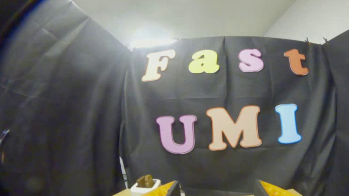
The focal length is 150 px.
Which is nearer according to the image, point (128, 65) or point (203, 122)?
point (203, 122)

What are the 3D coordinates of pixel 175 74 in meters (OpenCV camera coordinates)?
(0.002, -0.208, 1.173)

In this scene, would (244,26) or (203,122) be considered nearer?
(203,122)

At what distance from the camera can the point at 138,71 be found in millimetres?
1315

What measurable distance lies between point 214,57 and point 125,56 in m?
0.831

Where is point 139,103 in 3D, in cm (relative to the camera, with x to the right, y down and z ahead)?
(-27.5, 3.9, 118.2)

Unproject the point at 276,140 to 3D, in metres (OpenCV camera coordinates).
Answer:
(0.618, 0.287, 0.749)

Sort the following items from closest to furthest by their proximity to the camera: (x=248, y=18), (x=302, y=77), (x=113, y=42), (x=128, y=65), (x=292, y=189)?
(x=292, y=189) → (x=302, y=77) → (x=113, y=42) → (x=128, y=65) → (x=248, y=18)

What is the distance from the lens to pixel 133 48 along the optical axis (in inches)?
57.85

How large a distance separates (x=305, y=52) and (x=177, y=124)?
1.280m

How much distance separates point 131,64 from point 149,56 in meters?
0.190

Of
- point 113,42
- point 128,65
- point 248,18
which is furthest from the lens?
point 248,18

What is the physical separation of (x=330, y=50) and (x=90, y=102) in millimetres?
1936

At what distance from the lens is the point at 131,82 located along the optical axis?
1.295 m

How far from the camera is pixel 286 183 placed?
0.588 meters

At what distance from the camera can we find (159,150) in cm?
100.3

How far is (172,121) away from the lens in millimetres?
1040

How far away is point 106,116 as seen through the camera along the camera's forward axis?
1.077 metres

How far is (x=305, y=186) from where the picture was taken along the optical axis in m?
0.526

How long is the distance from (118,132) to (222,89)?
0.877 meters

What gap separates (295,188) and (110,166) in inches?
51.63

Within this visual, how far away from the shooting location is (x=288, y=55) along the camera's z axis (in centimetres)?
93.9

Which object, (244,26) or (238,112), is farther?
(244,26)
